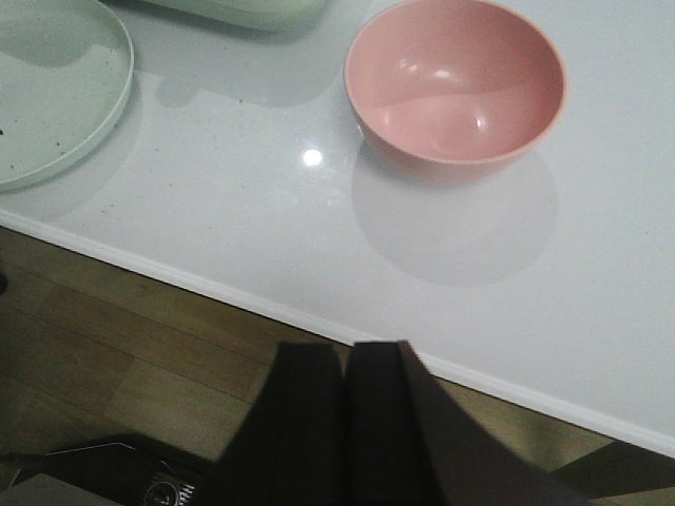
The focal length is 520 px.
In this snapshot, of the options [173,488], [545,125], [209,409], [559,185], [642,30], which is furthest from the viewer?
[209,409]

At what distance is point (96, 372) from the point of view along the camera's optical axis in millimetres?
1059

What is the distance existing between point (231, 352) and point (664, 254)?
0.889 metres

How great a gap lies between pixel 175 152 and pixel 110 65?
92 millimetres

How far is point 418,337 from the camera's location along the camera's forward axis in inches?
12.09

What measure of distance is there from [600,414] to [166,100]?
0.347 m

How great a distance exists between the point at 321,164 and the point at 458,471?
304 mm

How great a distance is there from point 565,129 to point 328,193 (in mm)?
175

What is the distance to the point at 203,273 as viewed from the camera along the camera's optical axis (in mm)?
325

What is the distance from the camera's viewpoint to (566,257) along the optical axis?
0.328 metres

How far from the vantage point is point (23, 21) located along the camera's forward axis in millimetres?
411

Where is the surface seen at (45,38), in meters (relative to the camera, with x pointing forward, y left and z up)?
(0.403, 0.222, 0.156)

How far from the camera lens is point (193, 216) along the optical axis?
34.2 cm

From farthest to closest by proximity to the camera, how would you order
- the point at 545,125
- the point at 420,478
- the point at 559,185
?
1. the point at 559,185
2. the point at 545,125
3. the point at 420,478

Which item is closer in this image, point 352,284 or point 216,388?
point 352,284

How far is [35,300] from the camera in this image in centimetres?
112.4

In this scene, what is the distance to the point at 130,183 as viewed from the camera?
35.2 cm

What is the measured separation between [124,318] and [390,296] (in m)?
0.931

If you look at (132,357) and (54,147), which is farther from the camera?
(132,357)

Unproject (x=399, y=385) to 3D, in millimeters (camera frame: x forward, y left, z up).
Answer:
(94, -12, -26)

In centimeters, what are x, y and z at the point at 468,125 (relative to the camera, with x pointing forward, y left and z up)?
(35.5, -9.2, 7.8)

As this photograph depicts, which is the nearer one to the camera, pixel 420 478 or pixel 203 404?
pixel 420 478

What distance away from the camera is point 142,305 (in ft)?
3.669
